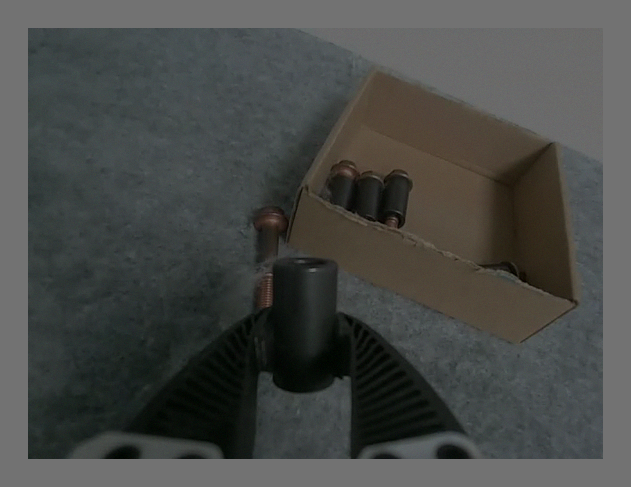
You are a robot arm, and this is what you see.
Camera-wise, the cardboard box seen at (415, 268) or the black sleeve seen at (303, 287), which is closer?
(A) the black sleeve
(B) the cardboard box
A
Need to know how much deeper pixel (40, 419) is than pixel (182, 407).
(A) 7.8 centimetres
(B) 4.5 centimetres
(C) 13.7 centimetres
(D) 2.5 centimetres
A
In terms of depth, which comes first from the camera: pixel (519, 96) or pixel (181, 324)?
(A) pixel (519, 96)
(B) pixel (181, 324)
B
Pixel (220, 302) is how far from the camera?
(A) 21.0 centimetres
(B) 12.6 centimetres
A
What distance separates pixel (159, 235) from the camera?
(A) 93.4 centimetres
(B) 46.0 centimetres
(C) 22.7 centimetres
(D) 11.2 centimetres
C
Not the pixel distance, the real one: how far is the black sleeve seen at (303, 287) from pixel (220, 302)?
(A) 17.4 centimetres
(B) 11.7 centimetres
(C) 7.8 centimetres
B
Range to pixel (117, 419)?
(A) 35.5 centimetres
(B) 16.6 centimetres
B
